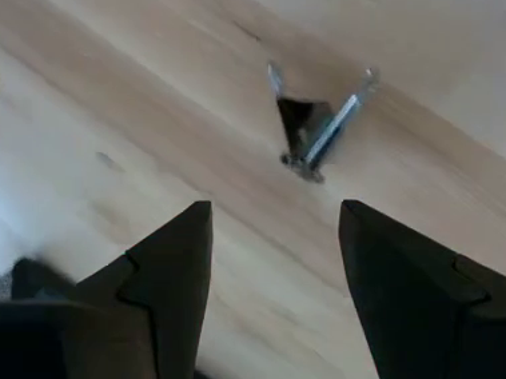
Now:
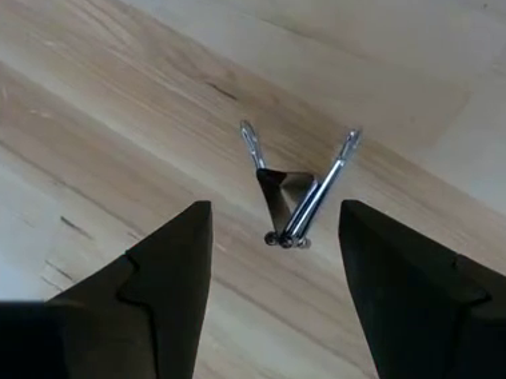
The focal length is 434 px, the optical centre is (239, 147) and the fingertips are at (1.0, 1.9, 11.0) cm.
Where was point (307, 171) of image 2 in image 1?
[324, 100]
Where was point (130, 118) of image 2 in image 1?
[163, 57]
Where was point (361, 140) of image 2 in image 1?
[376, 85]
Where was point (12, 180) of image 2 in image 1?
[58, 116]
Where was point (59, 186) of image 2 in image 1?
[98, 122]
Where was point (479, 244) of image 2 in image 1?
[482, 189]
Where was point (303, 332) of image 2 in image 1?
[309, 269]
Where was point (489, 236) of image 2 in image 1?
[492, 181]
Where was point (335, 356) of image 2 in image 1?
[342, 297]
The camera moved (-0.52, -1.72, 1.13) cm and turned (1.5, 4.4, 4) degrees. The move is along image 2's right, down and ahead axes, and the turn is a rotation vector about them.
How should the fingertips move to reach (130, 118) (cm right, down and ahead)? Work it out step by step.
Match in image 1: (163, 57)
Lens distortion: small
Corrected for the turn = (163, 57) rotated by (-1.5, -4.4, -4) degrees = (123, 74)
Parallax in y = 74 - 118 = -44 px
Pixels from centre = 74 - 147 = -73 px
Depth = (focal length * move down - pixels from centre * move ahead) / parallax = (434 * (-1.72) - (-73) * 1.13) / (-44) = (-746.48 - (-82.49)) / (-44) = -663.99 / (-44) = 15.1 cm
Right of the camera = (x - centre x) * depth / focal length = (130 - 239) * 15.1 / 434 = -3.8 cm
Down from the camera = (y - centre y) * depth / focal length = (118 - 147) * 15.1 / 434 = -1.0 cm
From the fingertips = (right, down, depth) - fingertips = (-3.8, -1.0, 15.1) - (1.0, 1.9, 11.0) = (-4.8, -2.9, 4.1) cm
If I closed now, would that point be between the fingertips? no
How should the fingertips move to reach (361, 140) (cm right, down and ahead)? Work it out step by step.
Match in image 1: (376, 85)
Lens distortion: small
Corrected for the turn = (376, 85) rotated by (-1.5, -4.4, -4) degrees = (336, 90)
Parallax in y = 90 - 140 = -50 px
Pixels from centre = 90 - 147 = -57 px
Depth = (focal length * move down - pixels from centre * move ahead) / parallax = (434 * (-1.72) - (-57) * 1.13) / (-50) = (-746.48 - (-64.41)) / (-50) = -682.07 / (-50) = 13.6 cm
Right of the camera = (x - centre x) * depth / focal length = (361 - 239) * 13.6 / 434 = 3.8 cm
Down from the camera = (y - centre y) * depth / focal length = (140 - 147) * 13.6 / 434 = -0.2 cm
From the fingertips = (right, down, depth) - fingertips = (3.8, -0.2, 13.6) - (1.0, 1.9, 11.0) = (2.8, -2.1, 2.6) cm
If I closed now, would that point be between the fingertips? no
